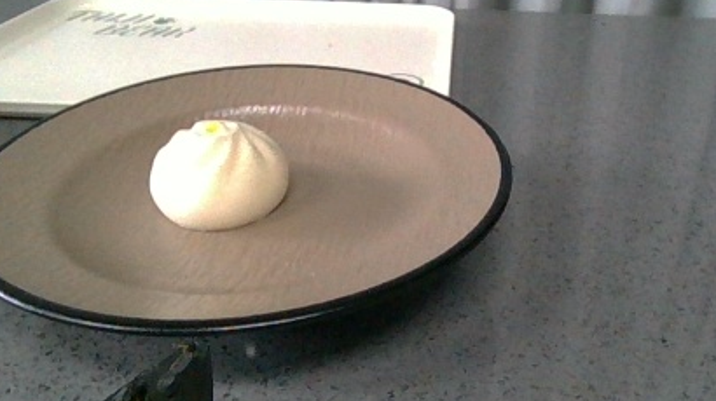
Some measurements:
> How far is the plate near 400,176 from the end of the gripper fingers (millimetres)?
I estimate 241 millimeters.
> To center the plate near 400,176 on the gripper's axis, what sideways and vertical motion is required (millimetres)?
Move the gripper 20 millimeters left and 87 millimeters down.
